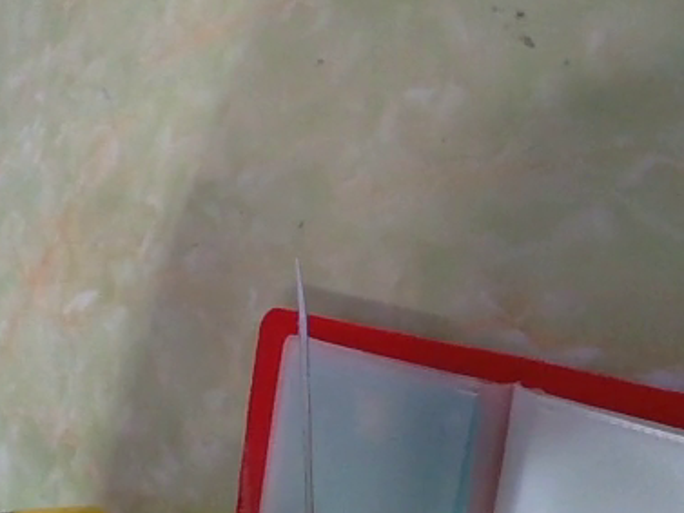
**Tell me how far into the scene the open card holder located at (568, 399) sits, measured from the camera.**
14.6 cm.

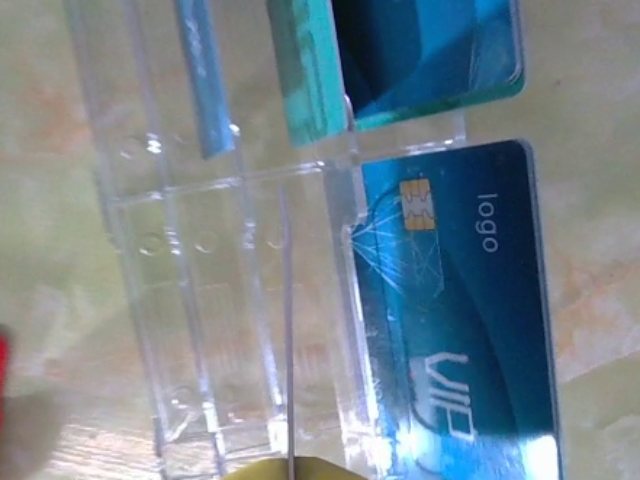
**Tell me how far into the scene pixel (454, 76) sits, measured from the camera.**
11.1 cm.

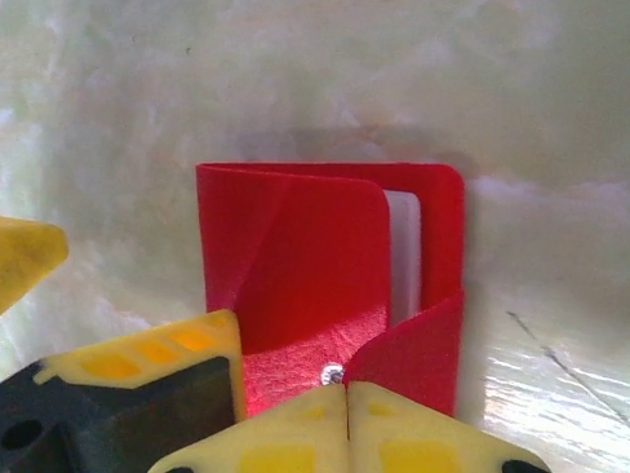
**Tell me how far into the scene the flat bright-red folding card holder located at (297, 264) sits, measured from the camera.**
13.4 cm.

